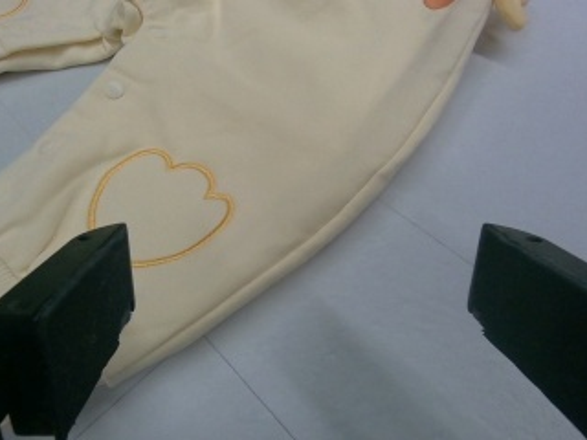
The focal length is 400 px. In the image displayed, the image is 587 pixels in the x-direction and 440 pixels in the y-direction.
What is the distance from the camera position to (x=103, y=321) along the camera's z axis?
0.08 meters

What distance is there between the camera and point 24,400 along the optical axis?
0.198 ft

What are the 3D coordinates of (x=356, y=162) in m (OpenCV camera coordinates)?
(0.027, -0.025, 0.172)

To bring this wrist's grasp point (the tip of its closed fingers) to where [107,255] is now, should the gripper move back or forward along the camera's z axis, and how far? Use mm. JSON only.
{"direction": "back", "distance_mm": 34}

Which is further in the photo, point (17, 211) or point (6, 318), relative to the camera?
point (17, 211)

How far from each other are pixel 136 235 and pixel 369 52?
156mm

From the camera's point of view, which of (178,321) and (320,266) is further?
(320,266)

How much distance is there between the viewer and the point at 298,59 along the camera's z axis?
217 mm

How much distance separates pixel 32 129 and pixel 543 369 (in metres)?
0.23

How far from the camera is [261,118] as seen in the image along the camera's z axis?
19.7 cm

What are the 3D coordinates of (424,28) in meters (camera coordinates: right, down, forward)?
(0.071, -0.104, 0.221)

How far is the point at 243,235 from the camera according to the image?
157 mm

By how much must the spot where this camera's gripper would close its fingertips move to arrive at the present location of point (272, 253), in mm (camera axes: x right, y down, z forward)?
(-8, 6, 38)

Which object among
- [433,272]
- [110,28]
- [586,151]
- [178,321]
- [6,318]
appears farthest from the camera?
[110,28]

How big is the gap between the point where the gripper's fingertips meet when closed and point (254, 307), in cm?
5.1

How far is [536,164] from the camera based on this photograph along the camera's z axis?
19.0 cm

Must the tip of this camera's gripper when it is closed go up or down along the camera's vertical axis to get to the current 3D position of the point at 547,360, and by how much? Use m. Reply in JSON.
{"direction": "down", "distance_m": 0.019}

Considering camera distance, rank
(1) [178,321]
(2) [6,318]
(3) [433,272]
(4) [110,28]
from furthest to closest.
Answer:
(4) [110,28] > (3) [433,272] > (1) [178,321] > (2) [6,318]

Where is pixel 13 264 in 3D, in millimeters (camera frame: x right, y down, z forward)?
(-104, 17, 140)

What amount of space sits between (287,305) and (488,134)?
0.13 meters

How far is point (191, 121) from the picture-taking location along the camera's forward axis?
188mm

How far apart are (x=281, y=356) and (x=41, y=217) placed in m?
0.11

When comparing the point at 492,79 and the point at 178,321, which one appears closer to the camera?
the point at 178,321

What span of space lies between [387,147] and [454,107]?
0.202ft

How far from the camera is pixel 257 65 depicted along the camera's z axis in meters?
0.21

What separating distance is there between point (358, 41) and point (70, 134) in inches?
6.23

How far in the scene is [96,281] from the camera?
0.242ft
